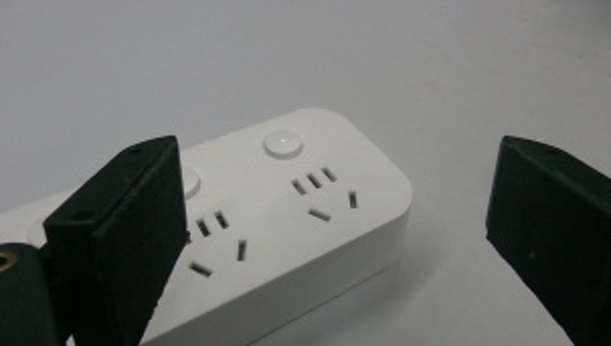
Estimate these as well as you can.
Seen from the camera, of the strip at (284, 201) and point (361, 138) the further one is point (361, 138).
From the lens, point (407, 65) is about 27.5 cm away.
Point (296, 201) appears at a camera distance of 15.1 cm.
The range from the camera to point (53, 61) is 27.2 cm.
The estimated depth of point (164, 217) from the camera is 9.4 cm.
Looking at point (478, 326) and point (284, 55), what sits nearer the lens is point (478, 326).
